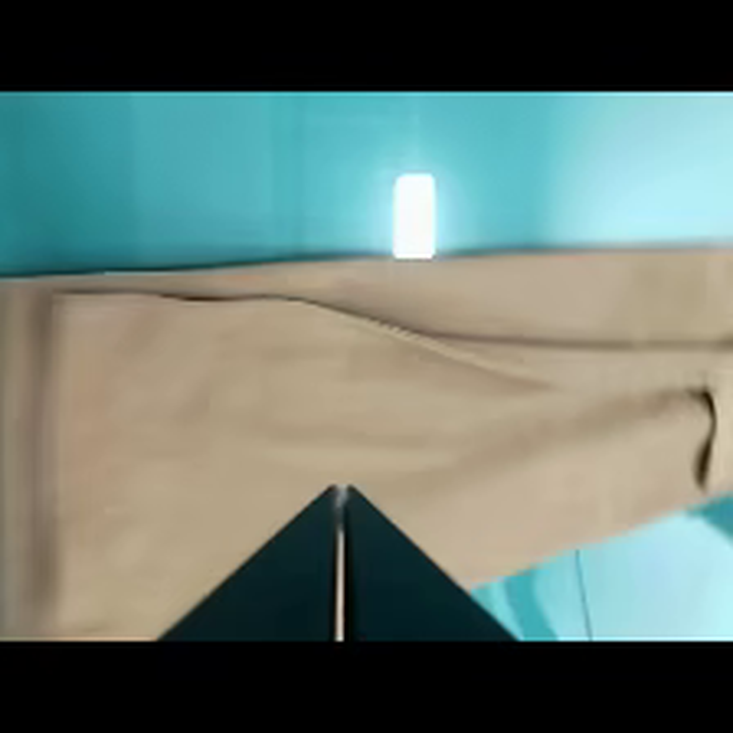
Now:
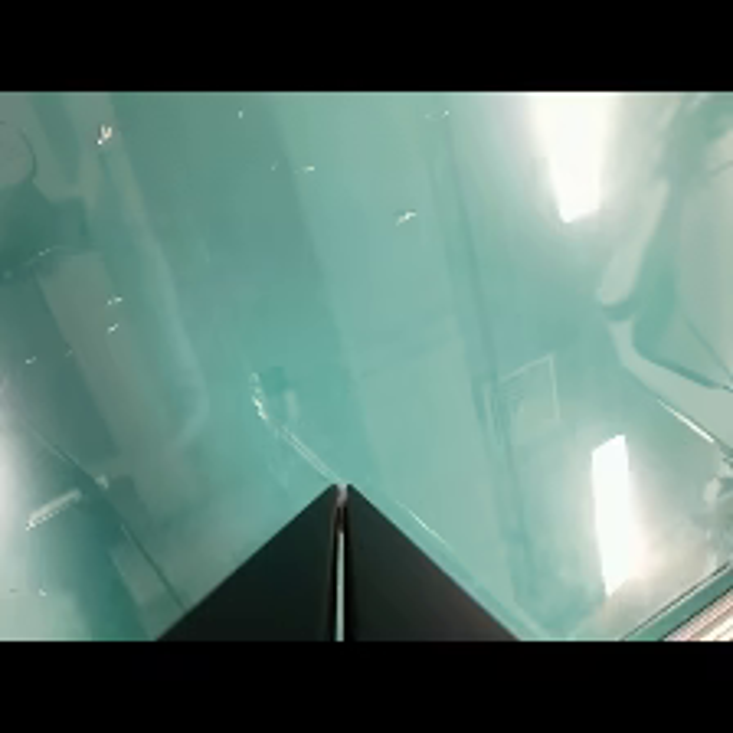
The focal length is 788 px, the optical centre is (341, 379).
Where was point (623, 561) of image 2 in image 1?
out of view
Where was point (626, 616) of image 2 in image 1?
out of view
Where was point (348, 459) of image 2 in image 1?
out of view
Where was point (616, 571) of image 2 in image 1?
out of view
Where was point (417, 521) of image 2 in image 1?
out of view
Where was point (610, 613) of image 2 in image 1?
out of view
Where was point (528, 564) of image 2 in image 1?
out of view
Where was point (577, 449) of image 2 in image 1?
out of view
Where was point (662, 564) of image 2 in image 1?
out of view
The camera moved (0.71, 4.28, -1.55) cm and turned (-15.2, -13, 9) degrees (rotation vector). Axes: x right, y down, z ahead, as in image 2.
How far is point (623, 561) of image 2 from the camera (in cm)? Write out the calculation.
Match in image 1: out of view, so can't triangulate
Estimated depth ≈ 51.9 cm
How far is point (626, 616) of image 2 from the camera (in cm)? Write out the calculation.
Match in image 1: out of view, so can't triangulate
Estimated depth ≈ 54.4 cm
